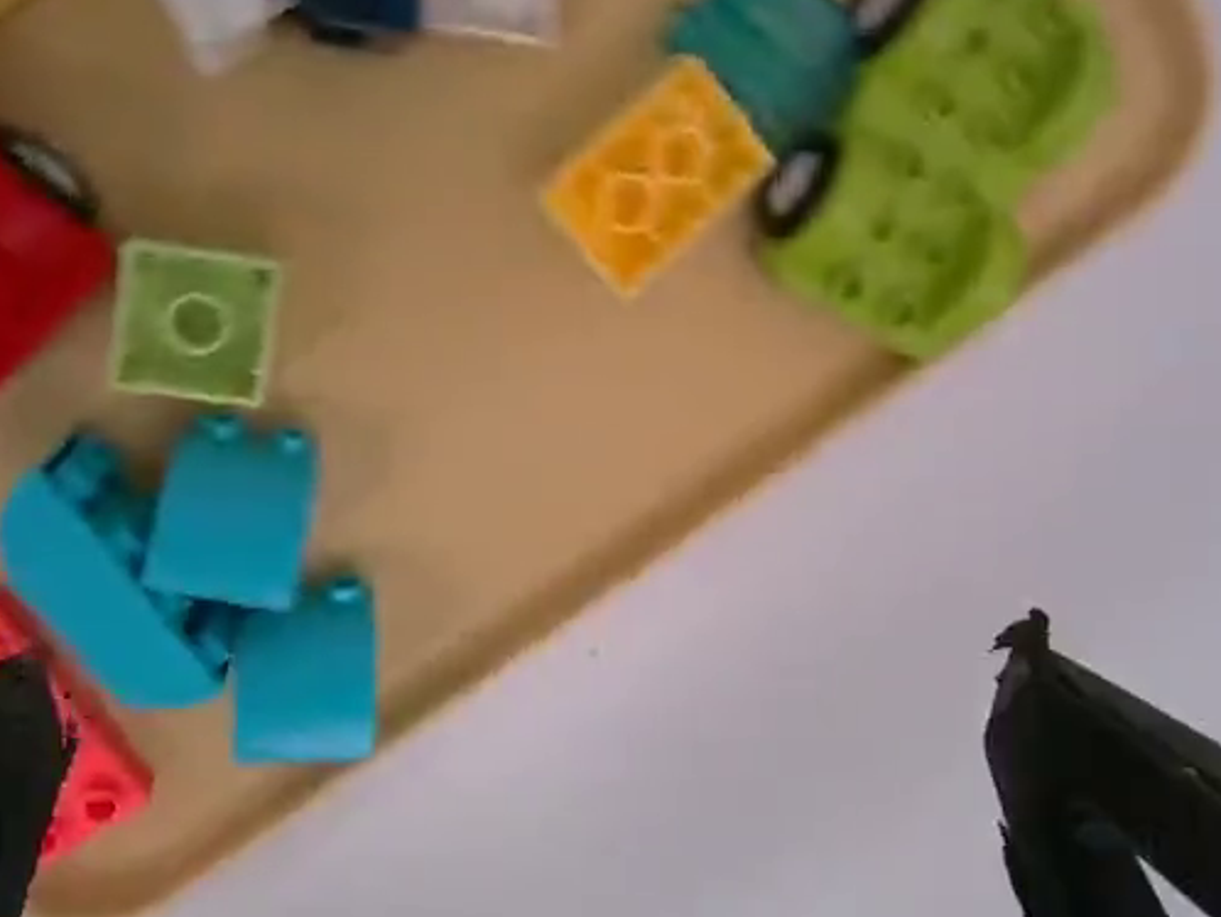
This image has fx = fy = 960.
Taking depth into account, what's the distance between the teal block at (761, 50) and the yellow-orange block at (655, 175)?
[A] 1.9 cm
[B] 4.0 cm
B
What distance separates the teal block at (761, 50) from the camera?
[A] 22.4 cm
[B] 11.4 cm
A
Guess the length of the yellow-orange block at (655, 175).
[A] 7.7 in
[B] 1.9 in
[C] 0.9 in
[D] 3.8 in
B
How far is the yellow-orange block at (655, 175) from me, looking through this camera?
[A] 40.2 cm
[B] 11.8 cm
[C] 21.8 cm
C
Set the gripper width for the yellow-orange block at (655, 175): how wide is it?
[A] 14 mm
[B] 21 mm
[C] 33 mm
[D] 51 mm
C
